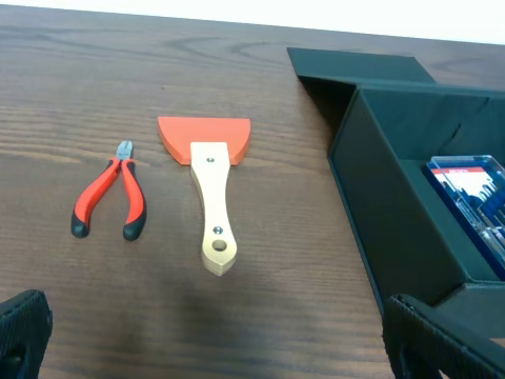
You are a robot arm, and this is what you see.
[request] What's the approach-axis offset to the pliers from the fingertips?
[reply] 0.212 m along the approach axis.
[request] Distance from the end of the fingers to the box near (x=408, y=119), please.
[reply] 0.292 m, roughly.
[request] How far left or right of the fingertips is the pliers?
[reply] Estimate: 0.086 m to the left.
